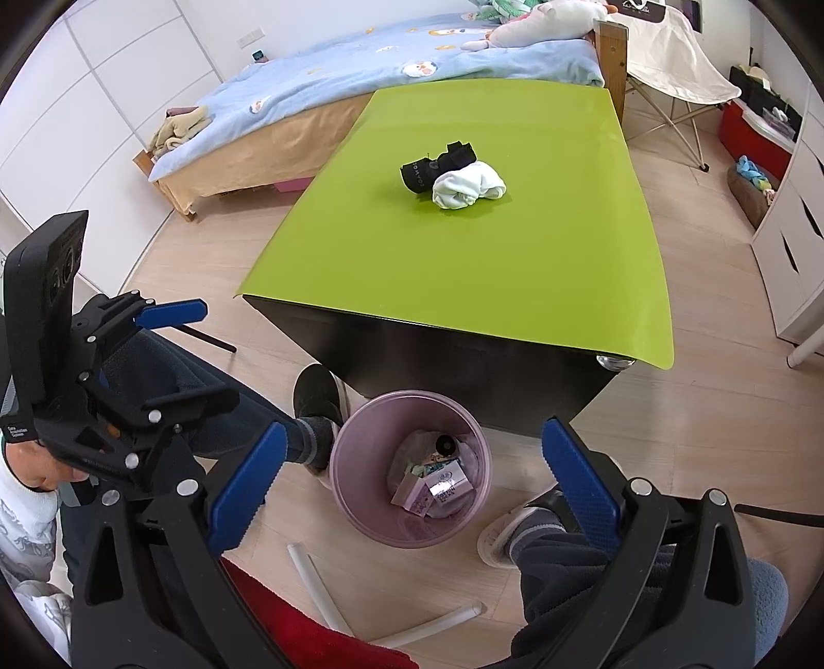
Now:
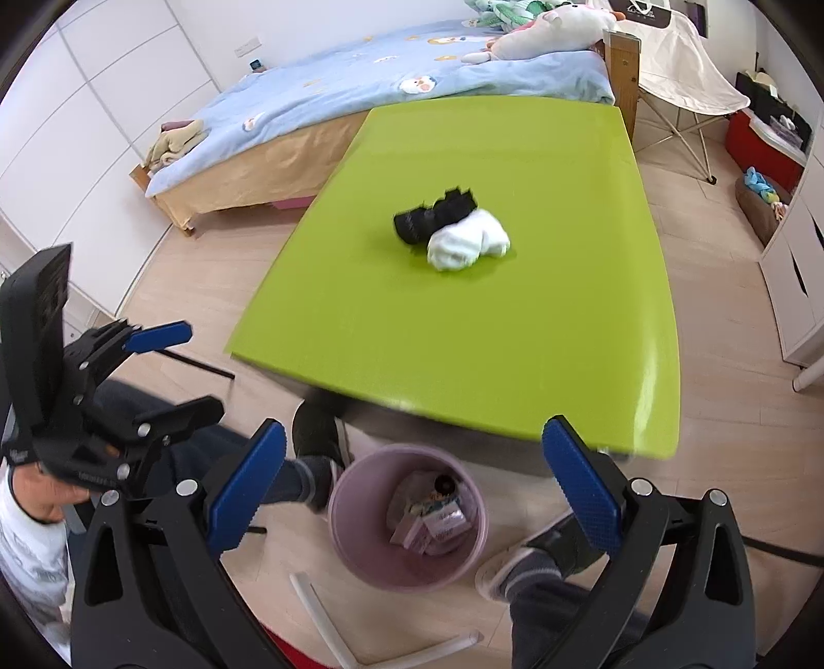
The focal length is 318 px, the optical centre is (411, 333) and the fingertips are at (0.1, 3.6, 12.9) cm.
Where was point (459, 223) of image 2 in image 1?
[460, 170]
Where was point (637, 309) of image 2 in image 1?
[625, 247]
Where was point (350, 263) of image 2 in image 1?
[359, 211]
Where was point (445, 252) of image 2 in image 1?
[448, 191]
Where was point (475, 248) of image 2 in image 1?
[475, 188]
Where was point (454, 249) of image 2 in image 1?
[456, 188]
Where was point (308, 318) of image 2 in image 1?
[319, 257]
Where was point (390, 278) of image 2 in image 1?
[397, 219]
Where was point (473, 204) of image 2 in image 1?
[472, 156]
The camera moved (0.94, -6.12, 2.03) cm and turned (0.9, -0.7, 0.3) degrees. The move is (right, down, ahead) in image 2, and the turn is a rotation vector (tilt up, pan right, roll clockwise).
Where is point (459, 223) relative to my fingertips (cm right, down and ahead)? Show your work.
In image 1: (460, 170)
Lens distortion: too large to triangulate
Depth by eye ≈ 26.6 cm
Right of the camera ≈ 4.2 cm
Down from the camera ≈ -9.7 cm
Offset = (right, down, depth) − fingertips = (4.2, -9.7, 26.6) − (0.1, 3.6, 12.9) = (4.1, -13.3, 13.7) cm
Between the fingers? no
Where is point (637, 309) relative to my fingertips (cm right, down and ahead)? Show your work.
In image 1: (625, 247)
Lens distortion: too large to triangulate
Depth by eye ≈ 22.4 cm
Right of the camera ≈ 19.6 cm
Down from the camera ≈ -2.1 cm
Offset = (right, down, depth) − fingertips = (19.6, -2.1, 22.4) − (0.1, 3.6, 12.9) = (19.5, -5.7, 9.5) cm
Between the fingers? no
